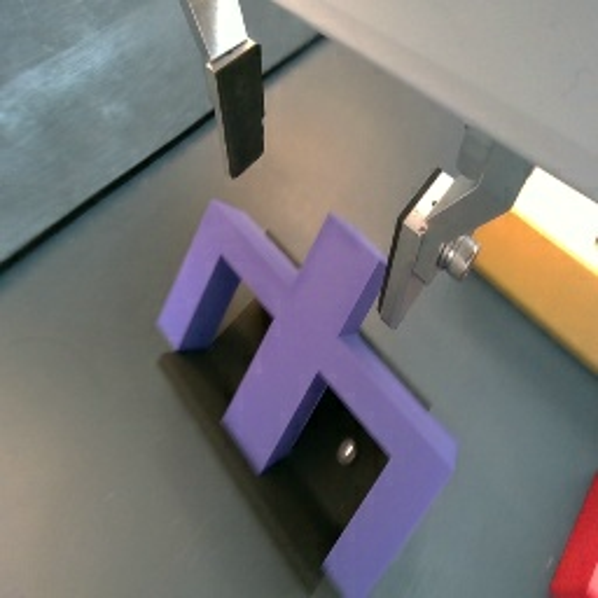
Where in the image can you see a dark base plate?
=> (293, 480)
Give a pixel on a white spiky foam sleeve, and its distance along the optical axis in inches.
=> There isn't a white spiky foam sleeve in this view.
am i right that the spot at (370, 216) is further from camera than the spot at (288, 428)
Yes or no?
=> yes
